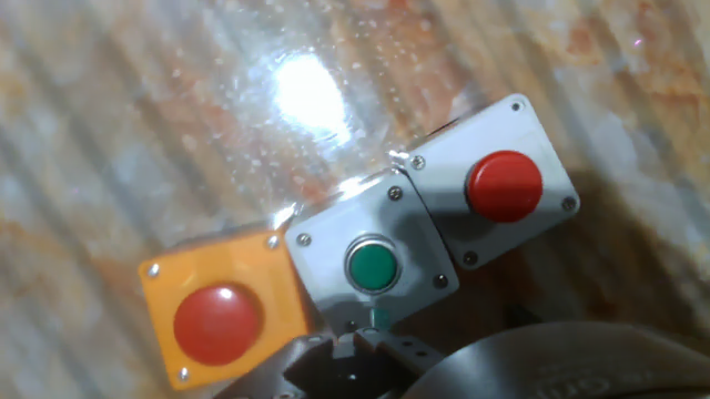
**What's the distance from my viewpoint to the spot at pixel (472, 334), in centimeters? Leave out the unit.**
34.2

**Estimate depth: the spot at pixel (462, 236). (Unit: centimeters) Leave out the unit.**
26.5

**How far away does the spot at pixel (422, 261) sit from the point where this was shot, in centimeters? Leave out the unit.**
26.1

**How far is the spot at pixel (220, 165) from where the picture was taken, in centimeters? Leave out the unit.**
32.4

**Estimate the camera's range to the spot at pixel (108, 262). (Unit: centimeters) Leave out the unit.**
32.8

